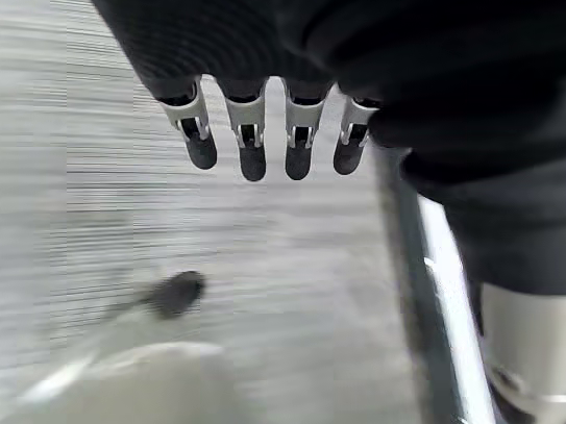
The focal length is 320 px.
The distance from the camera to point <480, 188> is 64 millimetres.
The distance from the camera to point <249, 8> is 66 millimetres.
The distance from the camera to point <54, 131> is 529 millimetres.
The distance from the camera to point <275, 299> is 569 millimetres.
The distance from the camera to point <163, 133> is 568 millimetres.
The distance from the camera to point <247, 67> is 82 millimetres.
